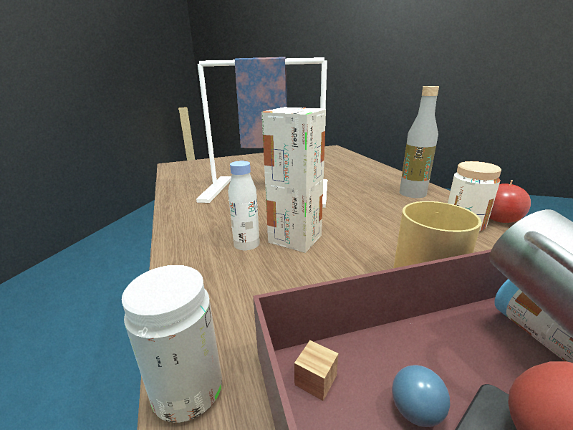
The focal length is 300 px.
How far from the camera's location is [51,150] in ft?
6.721

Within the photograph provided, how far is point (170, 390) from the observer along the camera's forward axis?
229 millimetres

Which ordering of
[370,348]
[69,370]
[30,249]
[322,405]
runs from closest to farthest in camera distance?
[322,405], [370,348], [69,370], [30,249]

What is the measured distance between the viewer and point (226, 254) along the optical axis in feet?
1.594

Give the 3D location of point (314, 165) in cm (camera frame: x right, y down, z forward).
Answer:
(4.2, -7.4, 44.7)

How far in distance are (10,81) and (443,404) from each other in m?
2.517

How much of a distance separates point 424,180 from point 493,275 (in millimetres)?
346

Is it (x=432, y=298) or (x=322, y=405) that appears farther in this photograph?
(x=432, y=298)

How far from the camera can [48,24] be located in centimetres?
194.6

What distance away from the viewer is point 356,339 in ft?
1.059

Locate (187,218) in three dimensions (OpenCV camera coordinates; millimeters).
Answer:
(-200, 6, 610)

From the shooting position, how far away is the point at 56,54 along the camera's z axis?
2012 millimetres

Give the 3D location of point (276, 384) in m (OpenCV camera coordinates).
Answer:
(-0.007, 0.114, 0.204)

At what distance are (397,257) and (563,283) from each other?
186 millimetres

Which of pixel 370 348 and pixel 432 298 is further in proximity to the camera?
pixel 432 298

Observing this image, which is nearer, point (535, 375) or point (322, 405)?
point (535, 375)

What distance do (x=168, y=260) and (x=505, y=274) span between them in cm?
43.3

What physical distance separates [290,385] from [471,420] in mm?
147

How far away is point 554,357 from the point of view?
298 millimetres

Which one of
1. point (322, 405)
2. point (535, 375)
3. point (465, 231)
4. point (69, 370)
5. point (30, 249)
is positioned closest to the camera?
point (535, 375)

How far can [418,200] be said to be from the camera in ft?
2.205

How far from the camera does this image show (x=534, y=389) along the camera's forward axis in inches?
7.97

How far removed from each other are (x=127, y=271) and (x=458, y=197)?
6.505ft
